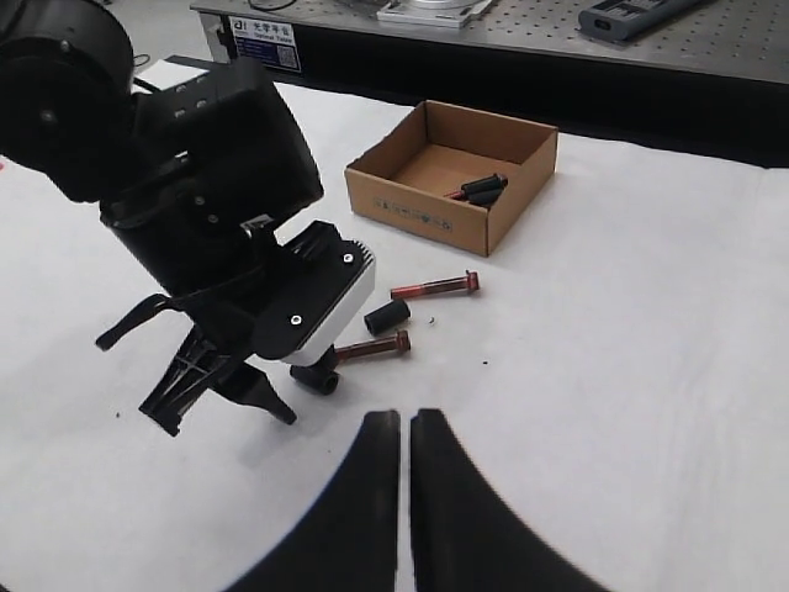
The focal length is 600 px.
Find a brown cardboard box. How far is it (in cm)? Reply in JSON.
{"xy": [445, 147], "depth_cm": 66.3}
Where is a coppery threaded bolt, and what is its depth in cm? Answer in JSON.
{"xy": [398, 344], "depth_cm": 45.4}
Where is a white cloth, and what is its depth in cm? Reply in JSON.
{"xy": [623, 413], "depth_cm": 40.8}
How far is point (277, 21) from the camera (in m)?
0.851
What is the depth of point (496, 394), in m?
0.429
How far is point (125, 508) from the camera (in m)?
0.395
